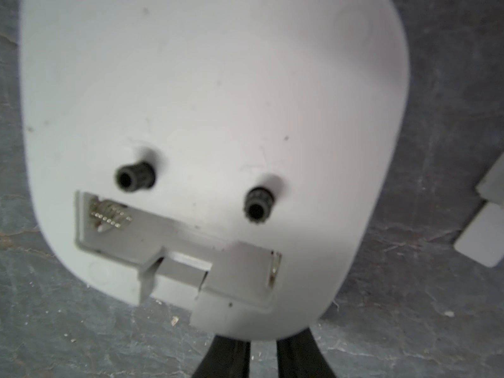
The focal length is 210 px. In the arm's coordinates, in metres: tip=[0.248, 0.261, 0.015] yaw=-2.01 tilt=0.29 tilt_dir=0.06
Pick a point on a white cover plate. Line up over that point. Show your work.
White cover plate: pixel (502, 215)
Going straight down, the gripper lands at: (266, 293)
Gap right in the image ~ 0.087 m
Gap up in the image ~ 0.042 m
Image right, in the arm's axes = (cos(yaw), sin(yaw)) = (cos(-2.01), sin(-2.01)) = (-0.425, -0.905)
Image up, in the arm's axes = (-sin(yaw), cos(yaw)) = (0.905, -0.425)
Move = gap right * image right + gap up * image up = 0.087 * (-0.425, -0.905) + 0.042 * (0.905, -0.425) = (0.001, -0.097) m
Goal = tip + move = (0.248, 0.261) + (0.001, -0.097) = (0.249, 0.164) m
Length of the move = sqrt(0.001**2 + (-0.097)**2) = 0.097 m
Already lined up (within 0.02 m)? 0.097 >= 0.02, so no
